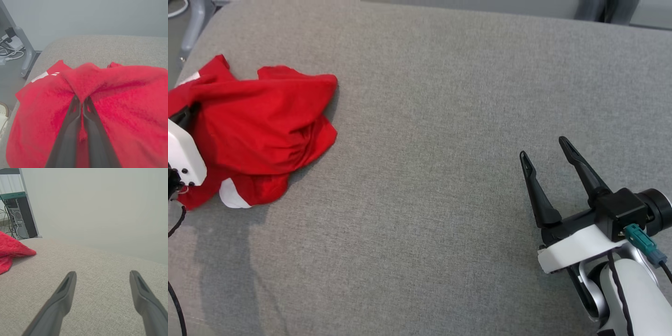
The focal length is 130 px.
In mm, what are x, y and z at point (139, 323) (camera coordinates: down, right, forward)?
(87, 67, 148)

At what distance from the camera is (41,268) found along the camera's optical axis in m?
0.298

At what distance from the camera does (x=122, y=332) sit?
0.141 metres

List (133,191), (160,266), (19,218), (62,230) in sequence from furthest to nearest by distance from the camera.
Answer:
1. (19,218)
2. (62,230)
3. (133,191)
4. (160,266)

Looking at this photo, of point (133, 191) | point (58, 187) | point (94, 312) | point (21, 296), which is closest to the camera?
point (94, 312)

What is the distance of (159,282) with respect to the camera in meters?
0.216

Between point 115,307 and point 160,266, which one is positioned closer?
point 115,307

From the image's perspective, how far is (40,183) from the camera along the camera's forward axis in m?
0.795

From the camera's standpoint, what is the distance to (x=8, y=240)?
1.022 ft

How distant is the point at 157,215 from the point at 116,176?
0.717 feet

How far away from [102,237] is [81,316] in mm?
539

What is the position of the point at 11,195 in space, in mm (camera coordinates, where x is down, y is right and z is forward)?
(-578, -736, 1490)

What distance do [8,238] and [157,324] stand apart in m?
0.335

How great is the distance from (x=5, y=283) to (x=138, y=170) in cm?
53.1

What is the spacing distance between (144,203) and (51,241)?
0.381m

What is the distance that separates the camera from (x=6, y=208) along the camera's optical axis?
1.644 m

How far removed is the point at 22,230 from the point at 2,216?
48.08 inches

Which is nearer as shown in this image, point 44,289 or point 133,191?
point 44,289

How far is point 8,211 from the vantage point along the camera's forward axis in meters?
1.645

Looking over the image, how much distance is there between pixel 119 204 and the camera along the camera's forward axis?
0.559 meters

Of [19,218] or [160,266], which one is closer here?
[160,266]

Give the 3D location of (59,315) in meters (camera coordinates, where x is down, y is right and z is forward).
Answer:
(0.036, -0.014, 0.074)

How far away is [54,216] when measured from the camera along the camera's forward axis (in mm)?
840
